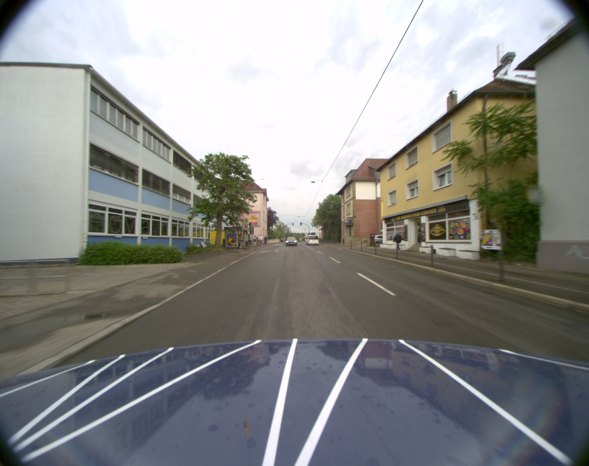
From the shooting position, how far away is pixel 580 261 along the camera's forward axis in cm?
756

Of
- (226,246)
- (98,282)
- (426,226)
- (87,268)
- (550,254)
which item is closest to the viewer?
(98,282)

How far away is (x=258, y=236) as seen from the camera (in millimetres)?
33375

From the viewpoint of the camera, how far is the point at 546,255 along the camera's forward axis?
8561 millimetres

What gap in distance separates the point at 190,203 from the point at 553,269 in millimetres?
27417

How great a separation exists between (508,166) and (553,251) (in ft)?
18.7

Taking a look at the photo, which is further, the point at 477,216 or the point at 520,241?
the point at 477,216

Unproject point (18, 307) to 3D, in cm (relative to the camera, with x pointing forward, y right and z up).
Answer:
(511, -684, -178)

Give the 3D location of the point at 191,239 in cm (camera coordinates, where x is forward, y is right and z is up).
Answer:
(2350, -1187, -47)

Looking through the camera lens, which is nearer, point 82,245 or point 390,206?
point 82,245

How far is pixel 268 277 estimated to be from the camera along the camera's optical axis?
323 inches

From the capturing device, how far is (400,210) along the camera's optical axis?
64.9 feet

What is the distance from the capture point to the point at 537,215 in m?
8.81

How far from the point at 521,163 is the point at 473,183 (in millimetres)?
2725

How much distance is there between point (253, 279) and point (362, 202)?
30351 millimetres

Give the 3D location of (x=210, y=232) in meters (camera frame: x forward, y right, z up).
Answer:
(28.95, -11.95, 0.39)

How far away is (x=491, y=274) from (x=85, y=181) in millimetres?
19912

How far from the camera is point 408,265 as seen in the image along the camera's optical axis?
1012cm

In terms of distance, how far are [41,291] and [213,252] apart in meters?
12.1

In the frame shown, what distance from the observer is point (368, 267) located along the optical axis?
10316 mm

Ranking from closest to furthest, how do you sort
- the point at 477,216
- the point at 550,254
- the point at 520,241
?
1. the point at 550,254
2. the point at 520,241
3. the point at 477,216

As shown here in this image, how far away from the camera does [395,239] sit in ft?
59.8

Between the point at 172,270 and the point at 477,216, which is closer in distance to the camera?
the point at 172,270
